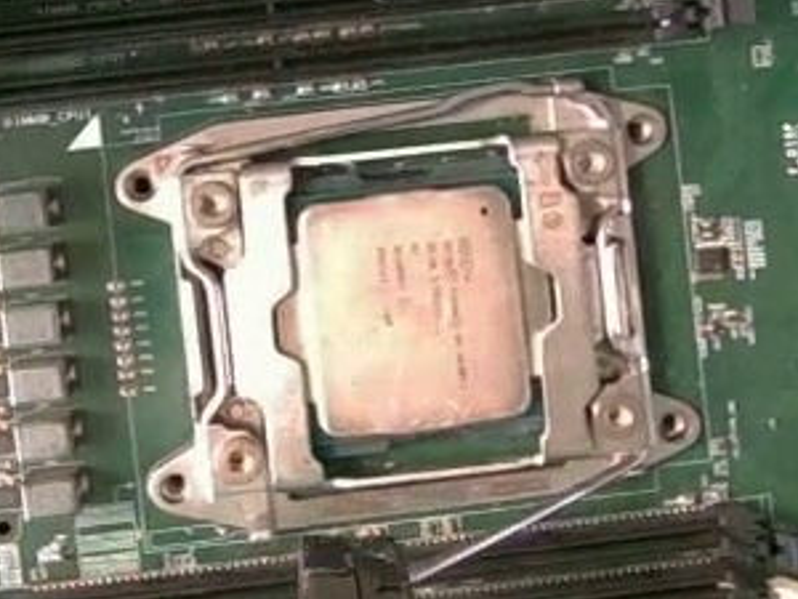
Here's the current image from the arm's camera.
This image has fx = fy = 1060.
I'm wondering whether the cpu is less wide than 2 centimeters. Nope
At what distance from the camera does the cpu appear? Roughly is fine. 19 centimeters
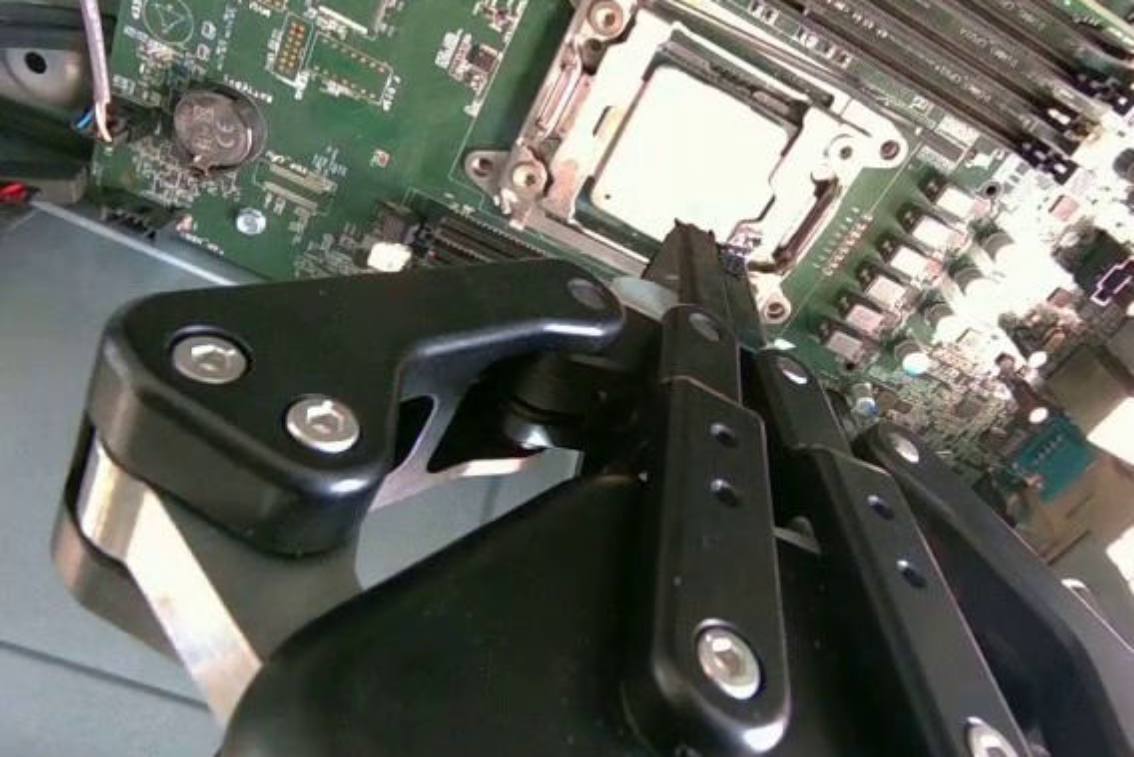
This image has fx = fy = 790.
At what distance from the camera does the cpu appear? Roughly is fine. 20 centimeters
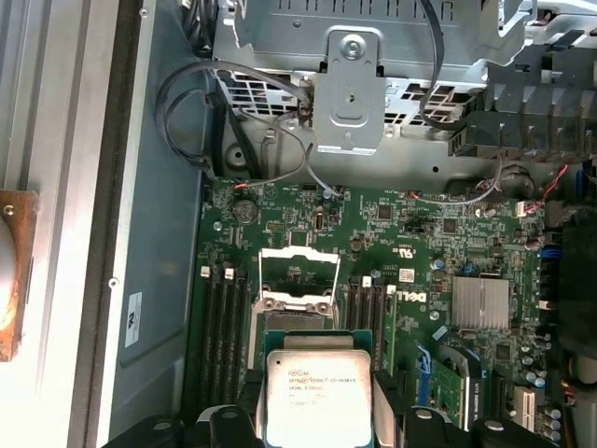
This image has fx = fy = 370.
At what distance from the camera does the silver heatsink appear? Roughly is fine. 31 centimeters
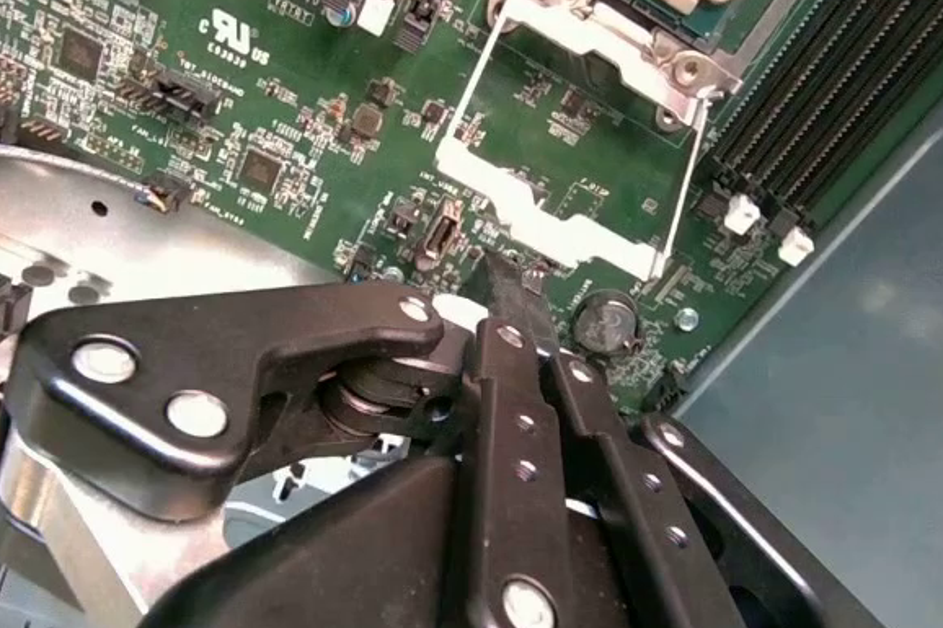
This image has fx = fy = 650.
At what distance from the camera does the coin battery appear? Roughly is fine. 22 centimeters
